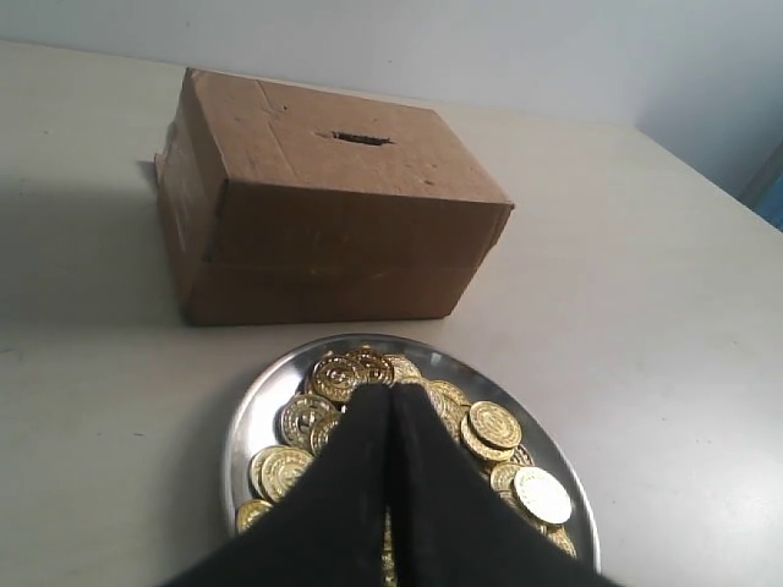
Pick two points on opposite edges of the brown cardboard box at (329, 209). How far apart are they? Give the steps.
Real size ~ 16.6 cm
Opposite edges: (311, 320), (348, 97)
Size in pixels = sqrt((348 - 311)**2 + (320 - 97)**2) = 226 px
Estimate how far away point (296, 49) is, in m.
0.701
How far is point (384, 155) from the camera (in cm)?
38.8
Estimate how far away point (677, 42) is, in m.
0.996
